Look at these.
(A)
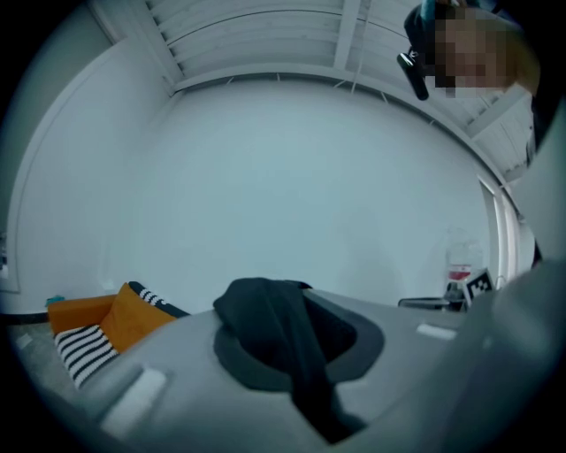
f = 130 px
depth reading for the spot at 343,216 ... 67 centimetres
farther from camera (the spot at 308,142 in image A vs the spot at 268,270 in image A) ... The spot at 308,142 in image A
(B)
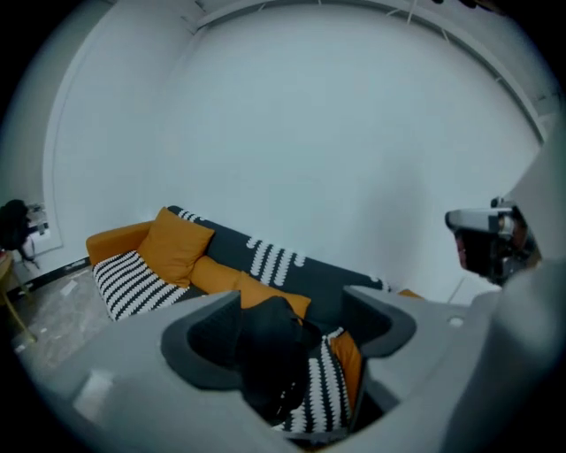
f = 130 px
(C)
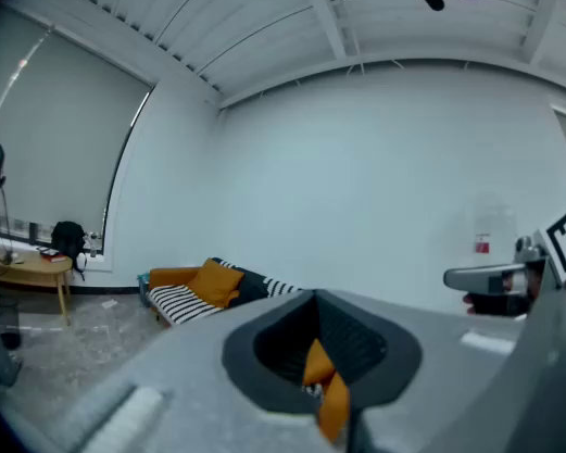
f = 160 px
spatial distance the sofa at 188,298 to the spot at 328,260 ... 116 centimetres
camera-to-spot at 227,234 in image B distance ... 69 centimetres
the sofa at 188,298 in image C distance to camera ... 124 centimetres
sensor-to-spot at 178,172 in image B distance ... 73 centimetres
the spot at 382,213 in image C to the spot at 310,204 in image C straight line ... 53 centimetres
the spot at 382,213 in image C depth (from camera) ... 95 centimetres
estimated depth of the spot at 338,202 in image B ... 57 centimetres
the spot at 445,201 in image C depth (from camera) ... 73 centimetres
